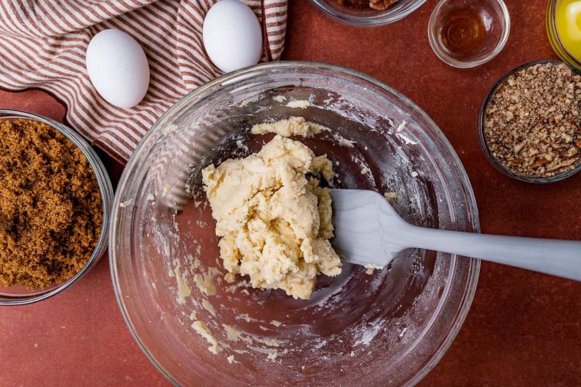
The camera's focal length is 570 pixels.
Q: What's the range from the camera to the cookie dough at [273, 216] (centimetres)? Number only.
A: 37.3
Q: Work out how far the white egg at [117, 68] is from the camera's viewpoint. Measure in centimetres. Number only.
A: 39.8
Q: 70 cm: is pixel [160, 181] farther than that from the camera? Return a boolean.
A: false
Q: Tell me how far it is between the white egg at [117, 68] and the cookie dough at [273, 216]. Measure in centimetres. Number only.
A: 15.1
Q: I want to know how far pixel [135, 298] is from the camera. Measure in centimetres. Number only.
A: 37.5
